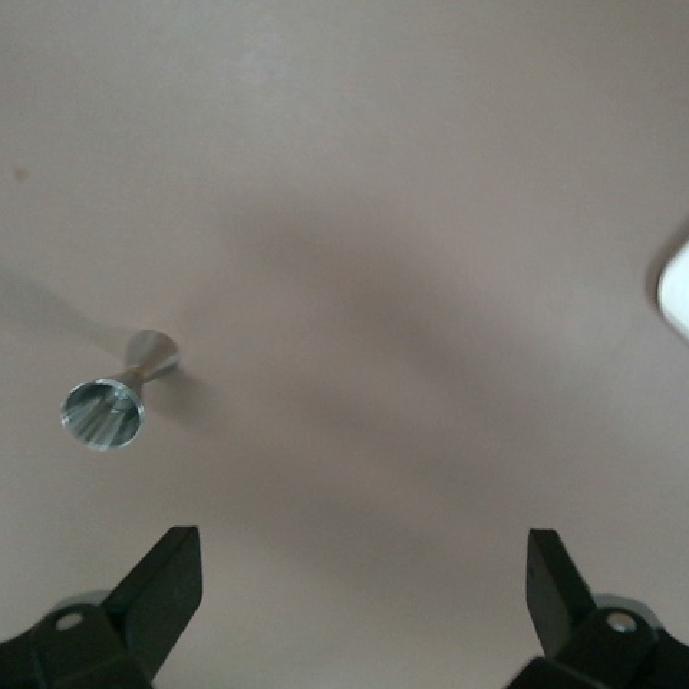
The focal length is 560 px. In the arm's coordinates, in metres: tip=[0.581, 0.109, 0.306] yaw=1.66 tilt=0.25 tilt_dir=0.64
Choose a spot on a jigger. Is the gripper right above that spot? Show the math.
Jigger: at (102, 412)
Spot straight below the gripper: (335, 314)
Error right in the picture: about -0.157 m
Error up in the picture: about -0.035 m
Picture right, in the arm's axes = (cos(yaw), sin(yaw)) = (cos(1.66), sin(1.66)) = (-0.089, 0.996)
Picture up, in the arm's axes = (-sin(yaw), cos(yaw)) = (-0.996, -0.089)
Move = error right * picture right + error up * picture up = -0.157 * (-0.089, 0.996) + (-0.035) * (-0.996, -0.089) = (0.049, -0.153) m
Goal = tip + move = (0.581, 0.109) + (0.049, -0.153) = (0.630, -0.044) m
Length of the move = sqrt(0.049^2 + (-0.153)^2) = 0.161 m
Lined up (within 0.02 m)? 0.161 >= 0.02, so no
